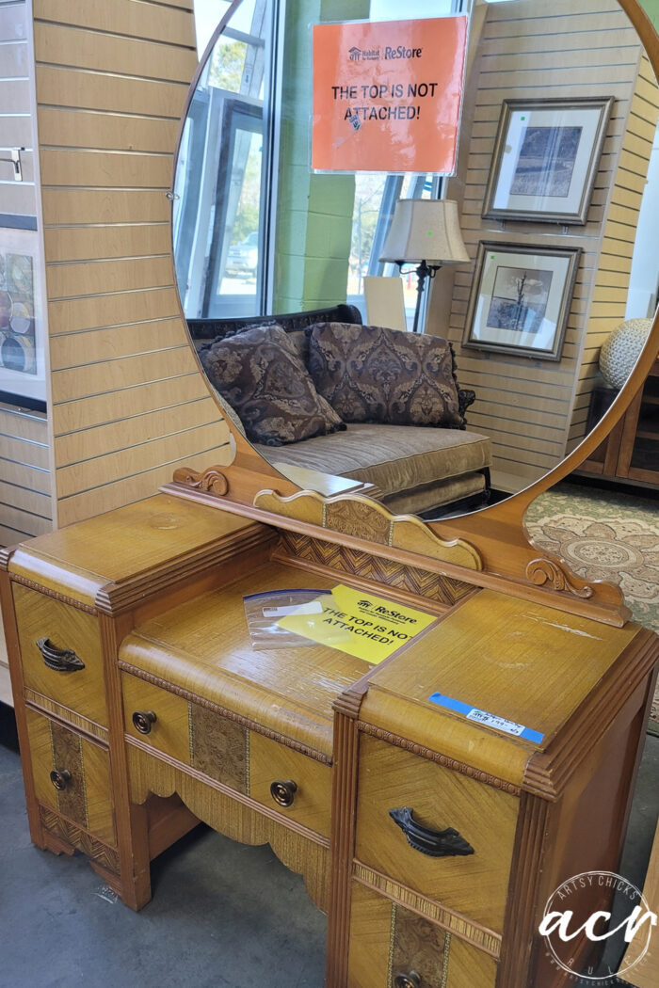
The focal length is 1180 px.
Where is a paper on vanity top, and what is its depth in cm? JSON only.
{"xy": [359, 624], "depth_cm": 230.0}
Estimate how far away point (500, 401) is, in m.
2.17
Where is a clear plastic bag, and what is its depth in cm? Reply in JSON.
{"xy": [278, 610], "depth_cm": 236.5}
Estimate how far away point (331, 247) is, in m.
2.29
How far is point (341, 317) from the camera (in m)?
2.32
